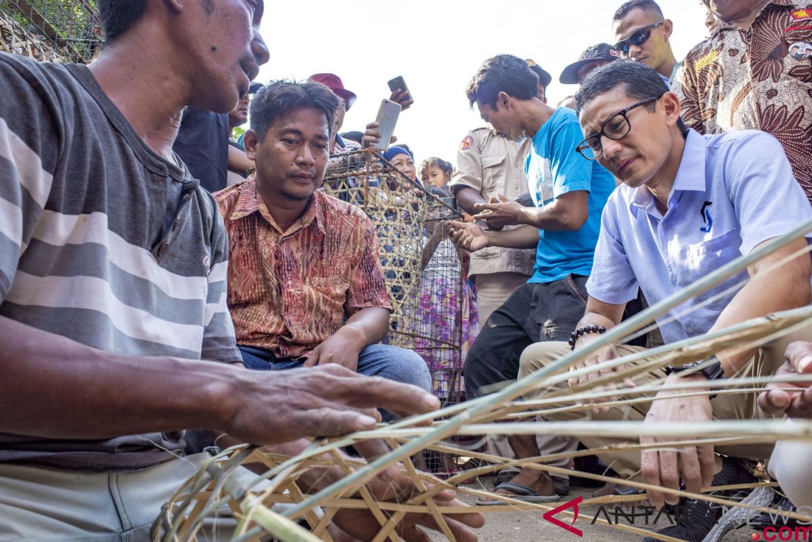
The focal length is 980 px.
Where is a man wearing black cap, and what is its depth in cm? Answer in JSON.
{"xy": [486, 184], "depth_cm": 393.7}
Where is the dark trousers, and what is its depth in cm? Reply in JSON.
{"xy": [523, 330], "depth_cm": 332.2}
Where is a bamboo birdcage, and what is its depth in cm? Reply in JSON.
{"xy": [411, 260], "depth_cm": 343.6}
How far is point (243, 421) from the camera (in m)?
1.69
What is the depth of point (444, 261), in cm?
376.5
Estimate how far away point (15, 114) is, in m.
1.82
